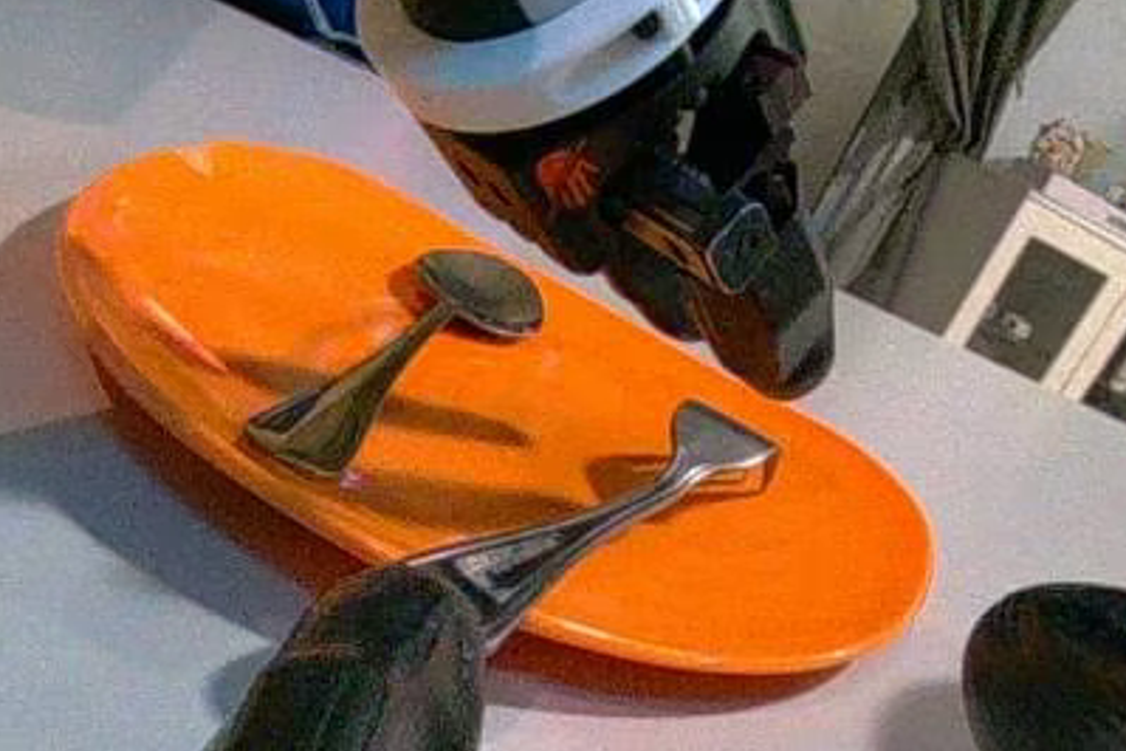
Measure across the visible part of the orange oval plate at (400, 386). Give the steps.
Actual size ≈ 19.7 cm
Edges: (71, 207), (877, 646)
Size in pixels = sqrt((877 - 71)^2 + (646 - 207)^2) = 918 px
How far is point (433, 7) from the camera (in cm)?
16.9
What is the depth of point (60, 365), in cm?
21.2
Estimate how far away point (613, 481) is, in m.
0.28
